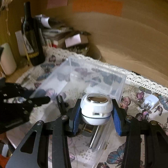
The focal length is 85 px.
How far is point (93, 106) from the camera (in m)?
0.093
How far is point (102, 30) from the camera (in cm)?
29.1
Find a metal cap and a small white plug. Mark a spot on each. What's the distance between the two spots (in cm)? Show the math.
Metal cap: pixel (97, 99), depth ≈ 10.8 cm
Small white plug: pixel (151, 101), depth ≈ 20.4 cm
Gap across the image ≈ 16.3 cm
Depth gap = 20.4 − 10.8 = 9.6 cm
Distance = √(gap across the image² + depth gap²) = √(16.3² + 9.6²) = 18.9 cm
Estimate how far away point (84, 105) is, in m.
0.096
